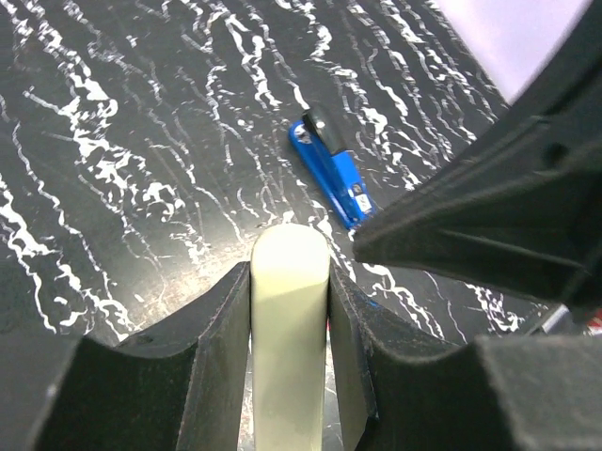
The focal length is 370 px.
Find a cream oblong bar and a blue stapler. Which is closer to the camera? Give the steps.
Cream oblong bar: pixel (292, 256), depth ≈ 12.6 cm
Blue stapler: pixel (314, 135), depth ≈ 43.4 cm
Compare the depths: 12.6 < 43.4
Answer: cream oblong bar
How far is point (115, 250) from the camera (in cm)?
37.3
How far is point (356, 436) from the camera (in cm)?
8.4
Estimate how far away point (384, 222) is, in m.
0.151
